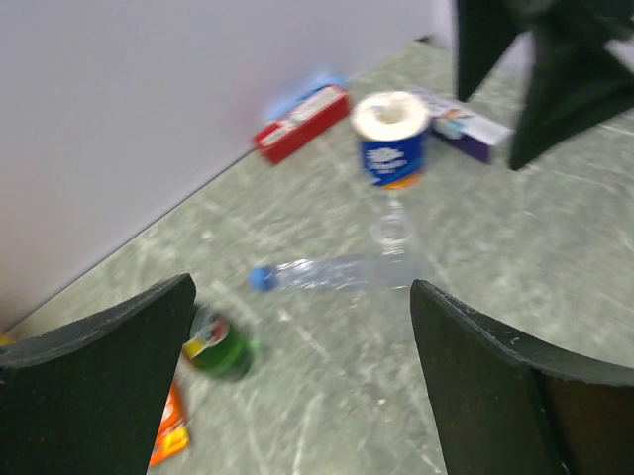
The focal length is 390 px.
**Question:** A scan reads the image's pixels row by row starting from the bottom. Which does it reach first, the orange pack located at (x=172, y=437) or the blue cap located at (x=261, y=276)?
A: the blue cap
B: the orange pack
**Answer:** B

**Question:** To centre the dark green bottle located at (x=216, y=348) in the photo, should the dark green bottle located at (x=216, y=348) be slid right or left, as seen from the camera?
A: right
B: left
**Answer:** A

